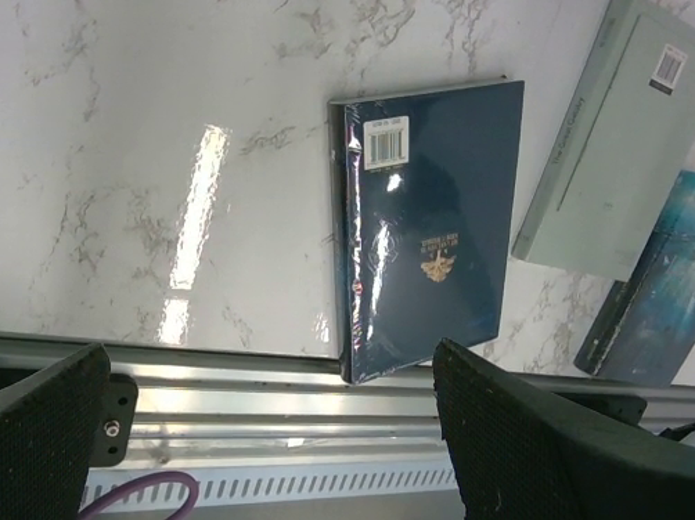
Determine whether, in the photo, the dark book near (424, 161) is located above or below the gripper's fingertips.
above

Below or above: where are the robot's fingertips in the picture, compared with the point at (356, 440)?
above

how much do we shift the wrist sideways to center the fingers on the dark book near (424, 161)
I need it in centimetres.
right 10.8 centimetres

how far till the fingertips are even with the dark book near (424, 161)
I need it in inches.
9.0 inches

